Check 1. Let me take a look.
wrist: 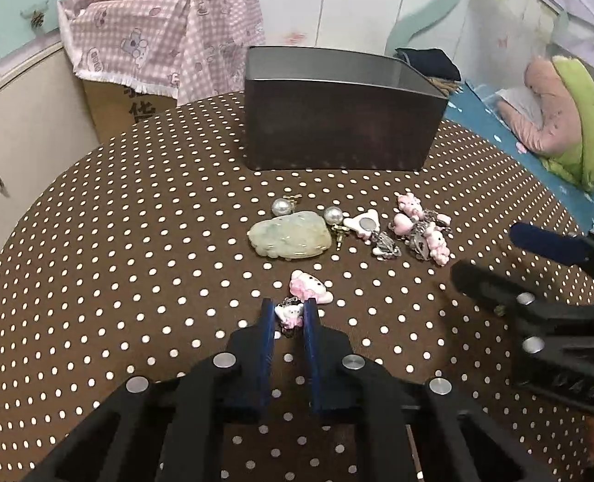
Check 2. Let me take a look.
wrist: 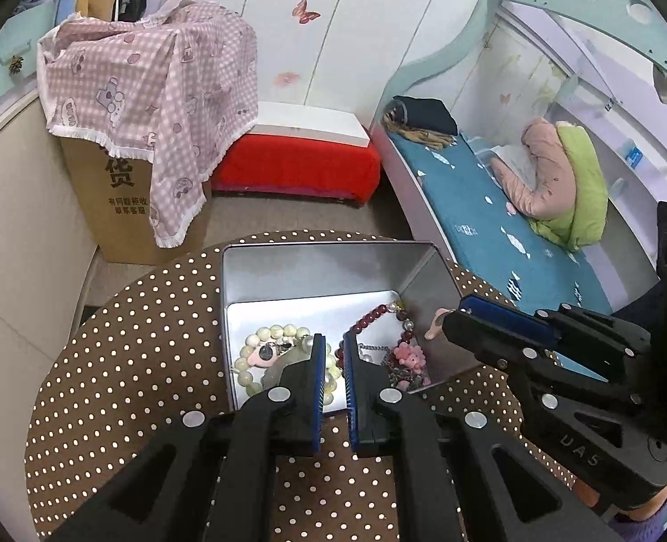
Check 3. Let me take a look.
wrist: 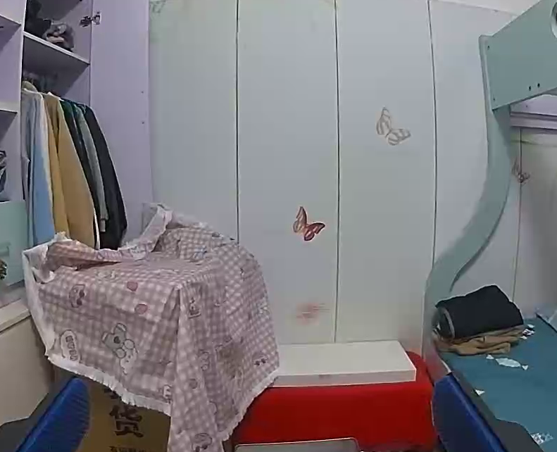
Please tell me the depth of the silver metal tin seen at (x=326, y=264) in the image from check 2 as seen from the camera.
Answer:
Approximately 17.5cm.
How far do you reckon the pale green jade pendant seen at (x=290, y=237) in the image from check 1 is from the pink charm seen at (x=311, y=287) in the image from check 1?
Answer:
Around 3.2cm, point to point.
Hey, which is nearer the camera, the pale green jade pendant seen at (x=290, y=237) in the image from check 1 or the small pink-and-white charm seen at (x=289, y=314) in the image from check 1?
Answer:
That would be the small pink-and-white charm.
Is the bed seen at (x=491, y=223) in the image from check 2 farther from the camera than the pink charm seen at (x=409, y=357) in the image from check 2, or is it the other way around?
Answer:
The bed lies farther out.
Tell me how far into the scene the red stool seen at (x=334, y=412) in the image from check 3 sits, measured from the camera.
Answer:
Depth: 143.2cm.
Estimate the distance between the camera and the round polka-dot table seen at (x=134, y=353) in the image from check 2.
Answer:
15.0cm or so.
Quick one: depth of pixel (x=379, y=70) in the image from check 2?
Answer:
Maybe 110.2cm.
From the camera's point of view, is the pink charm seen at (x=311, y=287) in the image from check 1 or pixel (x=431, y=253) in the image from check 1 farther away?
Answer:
Pixel (x=431, y=253) in the image from check 1 is the farther one.
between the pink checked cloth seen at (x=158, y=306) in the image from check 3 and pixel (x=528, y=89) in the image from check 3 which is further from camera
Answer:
pixel (x=528, y=89) in the image from check 3
